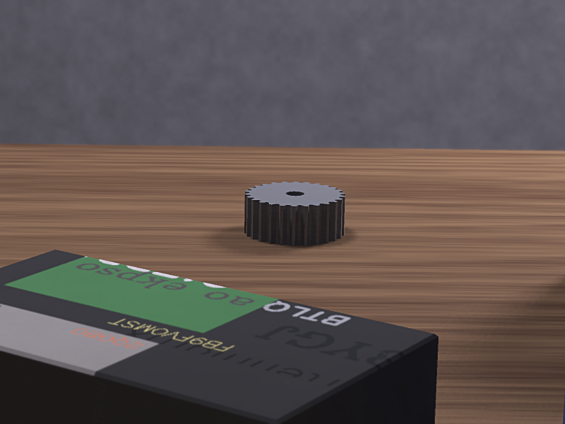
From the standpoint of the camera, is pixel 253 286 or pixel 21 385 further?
pixel 253 286

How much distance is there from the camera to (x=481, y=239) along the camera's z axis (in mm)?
761

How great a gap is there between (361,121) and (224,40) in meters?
0.350

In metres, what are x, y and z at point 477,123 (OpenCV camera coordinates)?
(0.413, -0.188, 3.537)

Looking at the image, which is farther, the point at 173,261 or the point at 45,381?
the point at 173,261

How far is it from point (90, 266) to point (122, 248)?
0.966 ft

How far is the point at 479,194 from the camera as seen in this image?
2.758ft

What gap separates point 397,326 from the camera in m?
0.399

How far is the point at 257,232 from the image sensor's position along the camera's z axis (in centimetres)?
75.3

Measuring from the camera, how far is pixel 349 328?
397 mm

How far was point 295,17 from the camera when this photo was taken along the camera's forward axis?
3.594 meters

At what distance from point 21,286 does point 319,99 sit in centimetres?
321.4

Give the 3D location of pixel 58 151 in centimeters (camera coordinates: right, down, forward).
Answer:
(-12.3, -3.3, 91.8)

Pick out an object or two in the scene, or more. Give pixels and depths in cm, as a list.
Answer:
- gear (294, 213): 74.0 cm

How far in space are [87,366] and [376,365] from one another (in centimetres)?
6.4

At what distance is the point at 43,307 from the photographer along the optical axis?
408 millimetres

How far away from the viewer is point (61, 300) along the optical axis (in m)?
0.414
